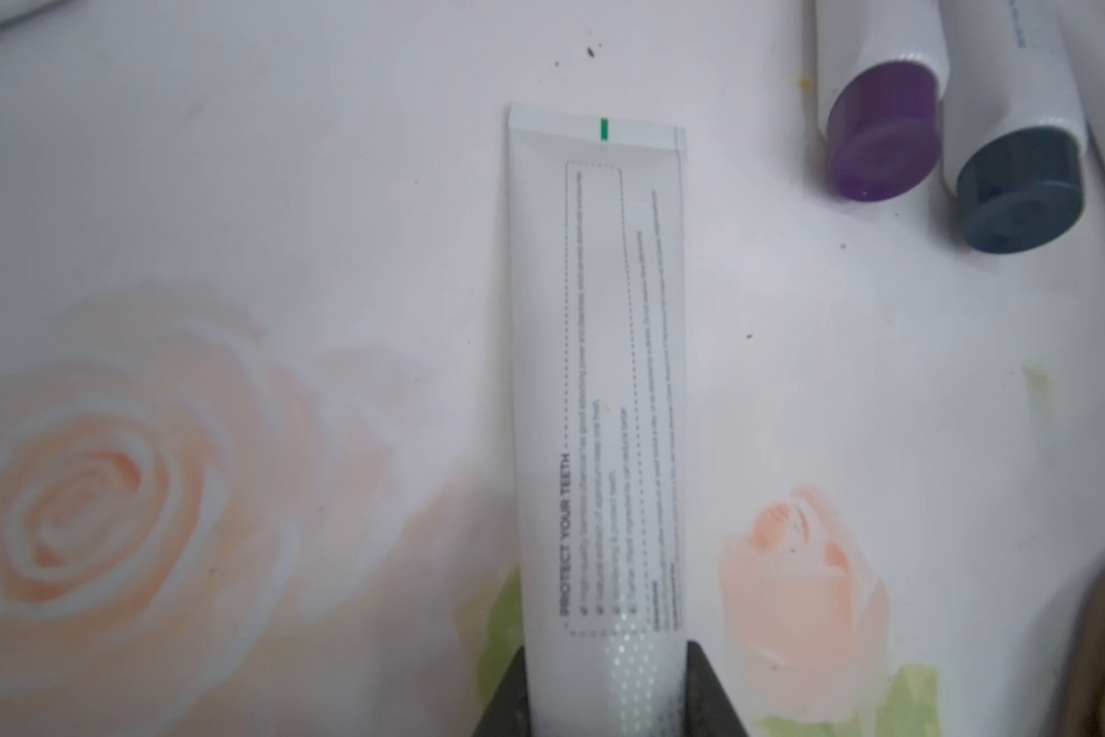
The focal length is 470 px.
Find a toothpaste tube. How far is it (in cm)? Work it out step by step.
Pixel: (602, 437)
Opposite edges: (515, 455), (679, 453)
Apparent size = sqrt((679 - 515)^2 + (455 - 453)^2) = 164 px
Physical size ≈ 3.4 cm
Depth = focal length * physical size / apparent size = 470 * 3.4 / 164 = 9.7 cm
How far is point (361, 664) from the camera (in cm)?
9.0
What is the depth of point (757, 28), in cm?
15.0
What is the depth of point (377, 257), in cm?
10.8
